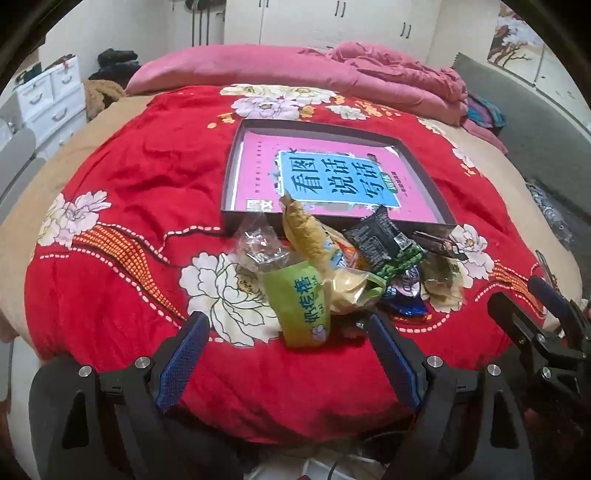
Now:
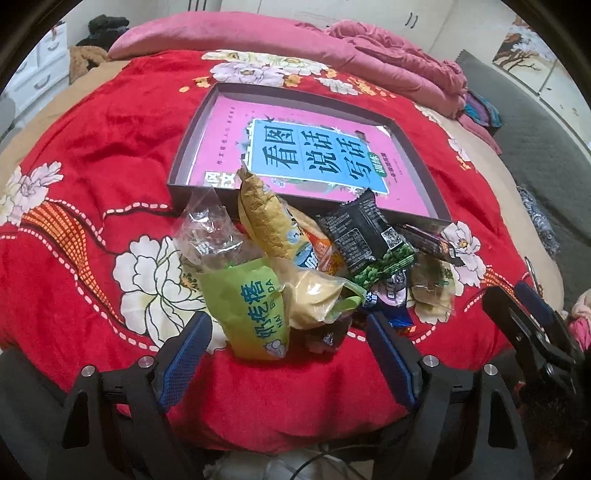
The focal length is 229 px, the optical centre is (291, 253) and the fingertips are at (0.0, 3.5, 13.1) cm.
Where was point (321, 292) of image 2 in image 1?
[353, 282]
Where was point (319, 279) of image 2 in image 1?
[350, 274]
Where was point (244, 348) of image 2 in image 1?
[293, 336]
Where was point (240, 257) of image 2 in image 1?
[289, 262]
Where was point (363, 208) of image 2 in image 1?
[378, 220]
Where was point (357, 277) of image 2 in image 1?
[378, 273]
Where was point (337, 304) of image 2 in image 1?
[364, 293]
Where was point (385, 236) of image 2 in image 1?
[397, 240]
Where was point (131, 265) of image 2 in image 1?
[195, 275]
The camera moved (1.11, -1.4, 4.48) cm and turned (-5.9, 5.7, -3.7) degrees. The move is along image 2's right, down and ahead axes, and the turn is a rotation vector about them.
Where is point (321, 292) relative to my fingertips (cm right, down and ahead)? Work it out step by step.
Same point in image 1: (353, 282)
Lens distortion: small
Corrected for the turn = (353, 282) rotated by (5.9, -5.7, 3.7) degrees = (328, 261)
Disparity in y = 261 - 292 = -31 px
Pixels from centre = 261 - 253 = 8 px
Depth = (focal length * move down - pixels from centre * move ahead) / disparity = (229 * (-1.4) - 8 * 4.48) / (-31) = (-320.6 - 35.84) / (-31) = -356.44 / (-31) = 11.5 cm
Right of the camera = (x - centre x) * depth / focal length = (321 - 291) * 11.5 / 229 = 1.5 cm
Down from the camera = (y - centre y) * depth / focal length = (292 - 253) * 11.5 / 229 = 2.0 cm
Offset = (right, down, depth) - fingertips = (1.5, 2.0, 11.5) - (0.0, 3.5, 13.1) = (1.5, -1.5, -1.6) cm
Between the fingers? no
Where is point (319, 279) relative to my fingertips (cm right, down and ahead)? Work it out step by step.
Same point in image 1: (350, 274)
Lens distortion: small
Corrected for the turn = (350, 274) rotated by (5.9, -5.7, 3.7) degrees = (325, 253)
Disparity in y = 253 - 279 = -26 px
Pixels from centre = 253 - 253 = 0 px
Depth = (focal length * move down - pixels from centre * move ahead) / disparity = (229 * (-1.4) - 0 * 4.48) / (-26) = (-320.6 - 0) / (-26) = -320.6 / (-26) = 12.3 cm
Right of the camera = (x - centre x) * depth / focal length = (319 - 291) * 12.3 / 229 = 1.5 cm
Down from the camera = (y - centre y) * depth / focal length = (279 - 253) * 12.3 / 229 = 1.4 cm
Offset = (right, down, depth) - fingertips = (1.5, 1.4, 12.3) - (0.0, 3.5, 13.1) = (1.5, -2.1, -0.8) cm
Between the fingers? no
